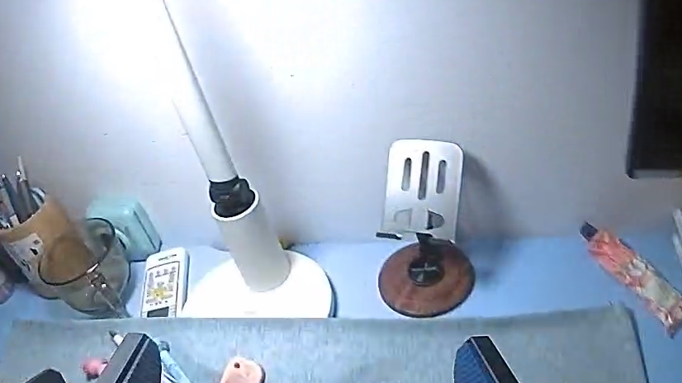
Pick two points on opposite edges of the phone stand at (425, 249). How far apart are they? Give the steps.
True size ≈ 15.9 cm
Endpoints: (424, 139), (427, 316)
Size in pixels = √((427 − 424)² + (316 − 139)²) = 177 px
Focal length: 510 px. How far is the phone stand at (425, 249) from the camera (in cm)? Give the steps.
Depth = focal length × true size ÷ size in pixels = 510 × 15.9 ÷ 177 = 45.8 cm
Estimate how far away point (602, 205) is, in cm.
43.7
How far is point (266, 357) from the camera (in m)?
0.437
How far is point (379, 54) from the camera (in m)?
0.398
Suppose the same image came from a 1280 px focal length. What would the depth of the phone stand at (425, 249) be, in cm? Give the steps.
Depth = focal length × true size ÷ size in pixels = 1280 × 15.9 ÷ 177 = 115.0 cm
